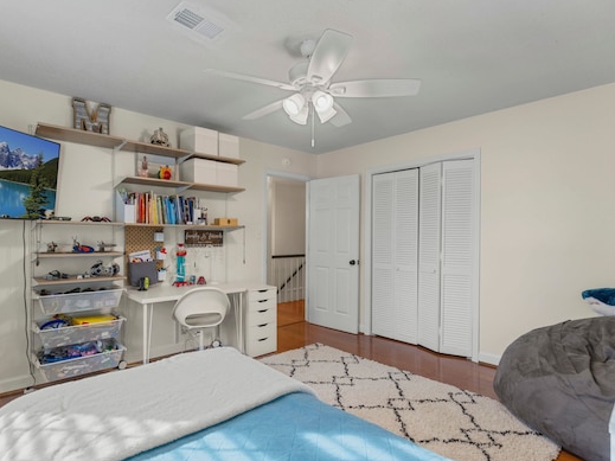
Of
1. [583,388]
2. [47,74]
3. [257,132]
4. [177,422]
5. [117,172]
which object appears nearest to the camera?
[177,422]

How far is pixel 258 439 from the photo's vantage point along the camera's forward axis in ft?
3.64

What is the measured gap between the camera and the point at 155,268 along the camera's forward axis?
3410mm

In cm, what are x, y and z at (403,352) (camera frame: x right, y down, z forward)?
(101, 130, 388)

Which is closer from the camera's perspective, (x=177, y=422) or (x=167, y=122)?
(x=177, y=422)

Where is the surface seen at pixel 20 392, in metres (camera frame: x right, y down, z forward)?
(-2.24, 1.27, 2.71)

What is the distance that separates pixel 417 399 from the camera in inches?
107

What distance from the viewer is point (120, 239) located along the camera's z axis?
10.7ft

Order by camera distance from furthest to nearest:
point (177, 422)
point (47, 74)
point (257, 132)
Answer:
point (257, 132), point (47, 74), point (177, 422)

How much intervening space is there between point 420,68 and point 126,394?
263 cm

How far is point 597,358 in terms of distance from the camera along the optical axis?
234cm

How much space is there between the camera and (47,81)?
2706mm

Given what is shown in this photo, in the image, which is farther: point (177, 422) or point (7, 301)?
point (7, 301)

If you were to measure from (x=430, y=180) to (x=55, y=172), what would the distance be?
354 centimetres

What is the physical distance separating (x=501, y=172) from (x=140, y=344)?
3.83m

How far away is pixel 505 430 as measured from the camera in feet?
7.56

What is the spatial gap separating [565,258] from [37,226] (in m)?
4.38

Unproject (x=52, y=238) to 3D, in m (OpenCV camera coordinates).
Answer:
(-2.12, 0.07, 2.92)

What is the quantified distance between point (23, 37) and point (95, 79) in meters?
0.58

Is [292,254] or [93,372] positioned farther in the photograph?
[292,254]

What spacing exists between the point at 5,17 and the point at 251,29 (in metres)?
1.35

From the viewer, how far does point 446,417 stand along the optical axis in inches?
96.5

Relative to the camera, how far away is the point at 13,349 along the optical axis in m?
2.74
